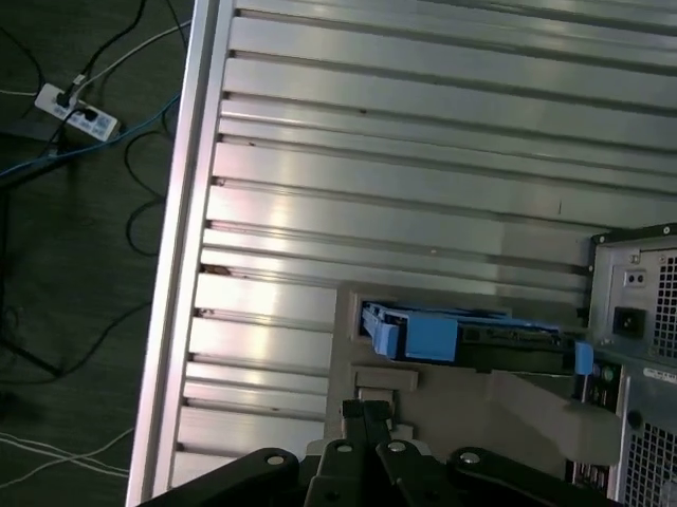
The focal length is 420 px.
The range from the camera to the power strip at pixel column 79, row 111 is 119.4 cm.
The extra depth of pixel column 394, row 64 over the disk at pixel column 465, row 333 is 16.7 cm.
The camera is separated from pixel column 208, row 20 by 38.6 cm.
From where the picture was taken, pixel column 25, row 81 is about 121.4 cm away.
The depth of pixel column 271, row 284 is 37.9 cm.
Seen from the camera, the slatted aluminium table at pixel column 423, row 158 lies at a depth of 38.8 cm.
